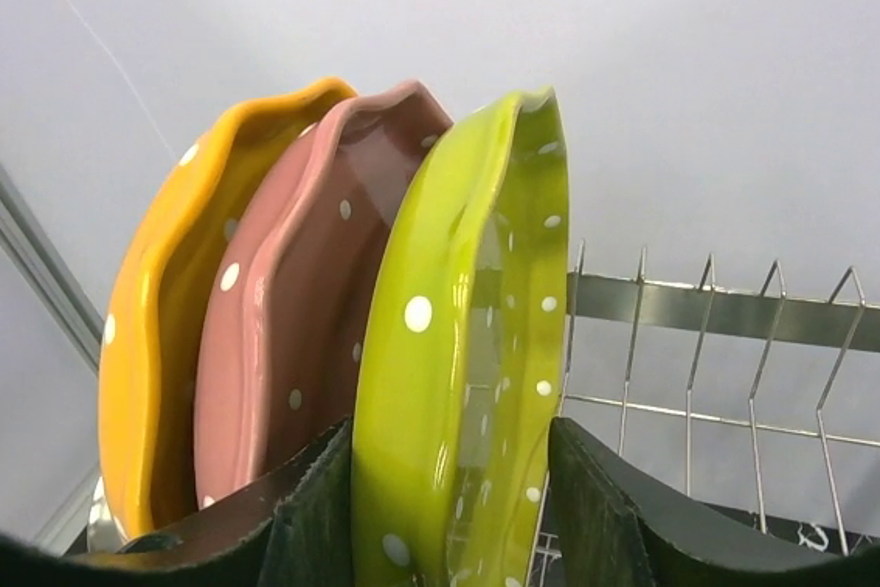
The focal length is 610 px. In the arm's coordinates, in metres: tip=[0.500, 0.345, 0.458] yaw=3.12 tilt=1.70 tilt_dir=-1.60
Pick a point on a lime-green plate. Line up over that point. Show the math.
Lime-green plate: pixel (458, 393)
Where the gripper would land: (455, 432)
Error right in the image ≈ 0.004 m
Error up in the image ≈ -0.023 m (as if seen from straight overhead; perspective puts the point's pixel above the landing spot)
Image right, in the arm's axes = (cos(yaw), sin(yaw)) = (cos(3.12), sin(3.12)) = (-1.000, 0.022)
Image up, in the arm's axes = (-sin(yaw), cos(yaw)) = (-0.022, -1.000)
Move = error right × image right + error up × image up = 0.004 × (-1.000, 0.022) + (-0.023) × (-0.022, -1.000) = (-0.003, 0.023) m
New position = tip + move = (0.500, 0.345) + (-0.003, 0.023) = (0.497, 0.368) m
Distance to move = √((-0.003)² + 0.023²) = 0.023 m
Lined up before the move (within 0.02 m)? 0.023 ≥ 0.02, so no
